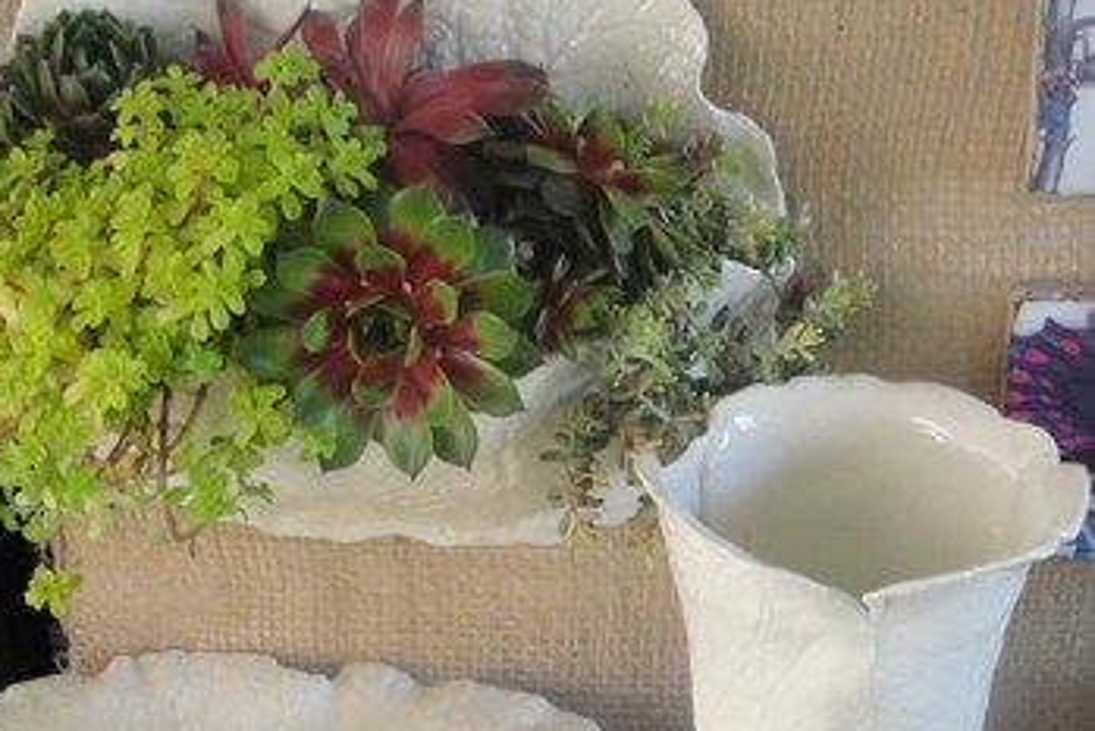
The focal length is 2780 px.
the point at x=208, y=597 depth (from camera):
1126mm
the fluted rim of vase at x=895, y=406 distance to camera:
971mm
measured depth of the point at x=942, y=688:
911mm
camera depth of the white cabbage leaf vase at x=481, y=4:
995mm
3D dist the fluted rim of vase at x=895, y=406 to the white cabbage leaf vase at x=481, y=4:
206mm
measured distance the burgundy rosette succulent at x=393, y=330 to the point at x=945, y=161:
230mm
